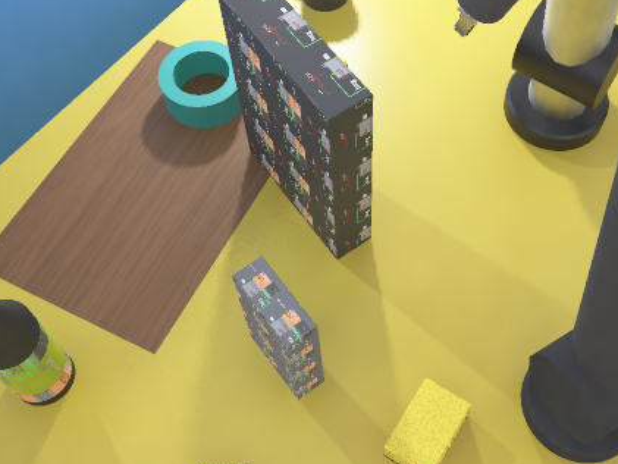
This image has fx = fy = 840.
**Question:** Tell me: the sponge at [426, 430] or the spot at [517, 84], which is nearer the camera?
**Answer:** The sponge at [426, 430]

**Question:** How far away does the bottle at [15, 348] sit from the point where this was shot?
**Answer:** 86.6 cm

**Question:** What's the camera depth reading for the box at [281, 326]?
**Answer:** 83.6 cm

**Question:** What's the length of the vector from the box at [281, 326] to the sponge at [426, 430]?
**Answer:** 20.9 cm

**Question:** From this vantage point, how far off is the spot at [100, 303]?
**Answer:** 104.7 cm

**Question:** I'm wondering how far the spot at [256, 115] is from the spot at [229, 357].
**Answer:** 28.8 cm

